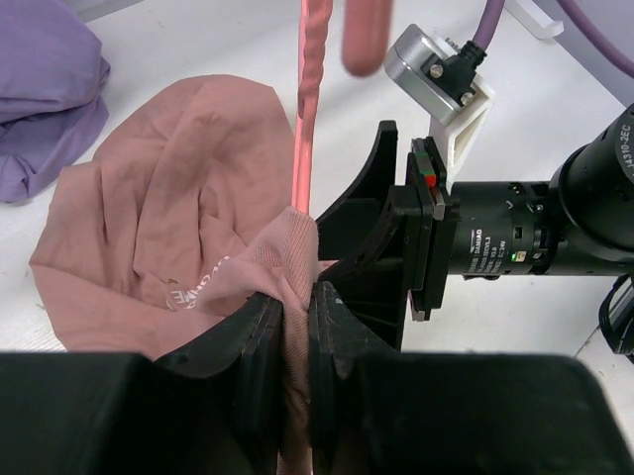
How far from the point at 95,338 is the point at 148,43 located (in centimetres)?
37.1

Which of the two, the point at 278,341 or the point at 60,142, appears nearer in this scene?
the point at 278,341

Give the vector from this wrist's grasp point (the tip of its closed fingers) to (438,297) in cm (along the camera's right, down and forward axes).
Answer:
(7.6, 1.4, 7.0)

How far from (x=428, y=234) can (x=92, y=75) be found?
1.295 ft

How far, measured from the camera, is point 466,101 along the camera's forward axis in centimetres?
17.3

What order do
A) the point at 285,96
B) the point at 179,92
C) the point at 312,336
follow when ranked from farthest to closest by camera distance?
the point at 285,96 → the point at 179,92 → the point at 312,336

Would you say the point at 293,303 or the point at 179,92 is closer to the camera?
the point at 293,303

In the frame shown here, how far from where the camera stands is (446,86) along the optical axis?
0.560 ft

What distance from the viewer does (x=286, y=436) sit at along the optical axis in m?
0.102

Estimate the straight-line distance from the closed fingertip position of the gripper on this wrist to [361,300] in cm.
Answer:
7.4

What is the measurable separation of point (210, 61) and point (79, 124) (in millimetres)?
177

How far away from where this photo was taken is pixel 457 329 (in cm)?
44.2

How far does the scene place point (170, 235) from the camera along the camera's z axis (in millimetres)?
394

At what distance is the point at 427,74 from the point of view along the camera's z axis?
0.170m

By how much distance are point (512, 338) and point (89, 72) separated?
1.800ft

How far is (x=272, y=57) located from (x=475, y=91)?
40.5cm

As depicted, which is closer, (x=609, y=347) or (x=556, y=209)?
(x=556, y=209)

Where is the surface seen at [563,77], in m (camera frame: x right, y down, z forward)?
(0.398, -0.264, 0.608)

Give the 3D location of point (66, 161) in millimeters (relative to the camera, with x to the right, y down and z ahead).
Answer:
(-263, -88, 410)

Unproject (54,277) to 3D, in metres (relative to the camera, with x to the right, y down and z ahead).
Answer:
(-0.223, 0.029, 0.332)

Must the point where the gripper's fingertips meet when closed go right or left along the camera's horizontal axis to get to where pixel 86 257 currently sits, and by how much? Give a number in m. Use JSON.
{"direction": "left", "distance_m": 0.203}

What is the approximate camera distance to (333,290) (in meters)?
0.127

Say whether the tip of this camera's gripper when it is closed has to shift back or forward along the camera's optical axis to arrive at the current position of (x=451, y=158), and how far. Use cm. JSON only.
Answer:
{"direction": "forward", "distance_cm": 3.8}

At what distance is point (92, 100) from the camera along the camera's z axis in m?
0.420

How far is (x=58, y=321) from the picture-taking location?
0.323 m

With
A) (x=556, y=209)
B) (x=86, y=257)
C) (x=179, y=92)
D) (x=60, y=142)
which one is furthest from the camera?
(x=179, y=92)

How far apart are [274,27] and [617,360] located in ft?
2.015
